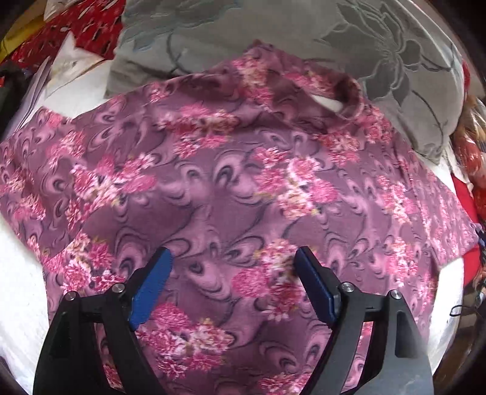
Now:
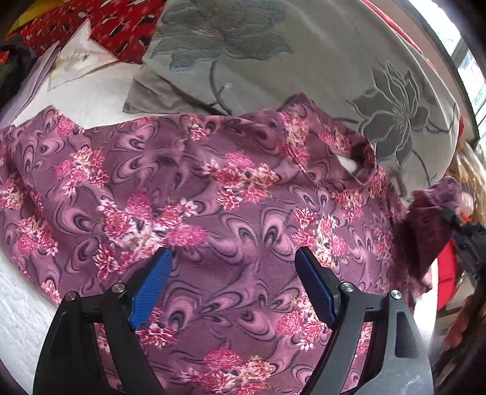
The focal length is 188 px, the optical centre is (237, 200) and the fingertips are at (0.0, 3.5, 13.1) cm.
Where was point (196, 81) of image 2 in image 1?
[156, 55]
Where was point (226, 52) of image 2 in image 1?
[181, 24]
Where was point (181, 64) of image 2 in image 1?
[142, 45]
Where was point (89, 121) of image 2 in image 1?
[76, 113]
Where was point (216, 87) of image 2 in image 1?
[174, 55]
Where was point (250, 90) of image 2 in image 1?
[205, 49]
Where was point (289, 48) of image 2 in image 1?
[236, 3]
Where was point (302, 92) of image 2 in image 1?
[258, 39]
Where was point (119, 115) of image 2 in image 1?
[100, 102]
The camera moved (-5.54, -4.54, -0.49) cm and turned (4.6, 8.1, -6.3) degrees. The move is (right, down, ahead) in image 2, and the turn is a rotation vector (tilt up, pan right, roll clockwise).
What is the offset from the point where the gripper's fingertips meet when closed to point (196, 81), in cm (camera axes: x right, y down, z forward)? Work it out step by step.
Match in image 1: (156, 55)
Lens distortion: too large to triangulate
Depth by eye ≈ 15.4 cm
Right of the camera ≈ -4.0 cm
Down from the camera ≈ -11.7 cm
From the fingertips = (right, down, depth) - fingertips = (-4.0, -11.7, 15.4) - (0.0, 3.5, 13.1) = (-4.0, -15.2, 2.3) cm
Between the fingers? no
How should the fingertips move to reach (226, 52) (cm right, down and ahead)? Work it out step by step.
Match in image 1: (181, 24)
Lens distortion: too large to triangulate
Depth by eye ≈ 14.4 cm
Right of the camera ≈ -1.0 cm
Down from the camera ≈ -14.9 cm
From the fingertips = (right, down, depth) - fingertips = (-1.0, -14.9, 14.4) - (0.0, 3.5, 13.1) = (-1.0, -18.4, 1.3) cm
Between the fingers? no
